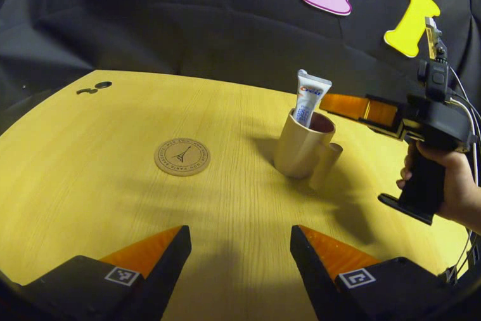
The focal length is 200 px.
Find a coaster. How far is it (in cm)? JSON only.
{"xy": [182, 157], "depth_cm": 31.7}
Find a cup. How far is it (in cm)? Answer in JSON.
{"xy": [303, 146], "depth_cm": 28.3}
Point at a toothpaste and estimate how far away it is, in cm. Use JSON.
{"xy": [308, 98], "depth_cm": 27.5}
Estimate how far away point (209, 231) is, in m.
0.22
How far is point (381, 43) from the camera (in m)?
0.44
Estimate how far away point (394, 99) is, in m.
0.58
